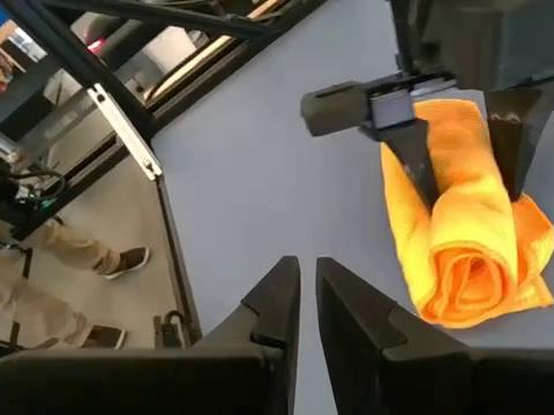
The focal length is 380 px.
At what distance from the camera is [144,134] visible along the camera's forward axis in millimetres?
583

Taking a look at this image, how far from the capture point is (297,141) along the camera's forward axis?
0.418 metres

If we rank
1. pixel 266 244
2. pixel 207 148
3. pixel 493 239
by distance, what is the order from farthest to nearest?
1. pixel 207 148
2. pixel 266 244
3. pixel 493 239

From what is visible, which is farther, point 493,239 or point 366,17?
point 366,17

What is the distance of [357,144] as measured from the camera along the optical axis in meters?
0.370

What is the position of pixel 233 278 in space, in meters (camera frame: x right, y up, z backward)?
(-0.040, -0.066, -0.348)

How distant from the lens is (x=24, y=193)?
59.3 centimetres

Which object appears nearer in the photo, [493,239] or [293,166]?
[493,239]

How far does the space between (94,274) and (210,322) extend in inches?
86.32

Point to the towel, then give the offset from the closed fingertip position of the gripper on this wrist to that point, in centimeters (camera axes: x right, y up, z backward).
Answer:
(470, 231), offset (9.7, 0.6, -9.9)

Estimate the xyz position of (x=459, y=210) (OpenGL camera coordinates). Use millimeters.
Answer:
(106, -2, -220)

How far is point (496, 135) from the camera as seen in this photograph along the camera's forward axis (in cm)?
24.4

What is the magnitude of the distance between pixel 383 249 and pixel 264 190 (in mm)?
152

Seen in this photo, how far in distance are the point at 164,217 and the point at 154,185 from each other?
0.258 feet

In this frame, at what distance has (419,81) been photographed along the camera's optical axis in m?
0.224

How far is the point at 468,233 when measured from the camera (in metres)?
0.208

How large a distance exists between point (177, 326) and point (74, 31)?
41.6 cm

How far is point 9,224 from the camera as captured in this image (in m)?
0.599
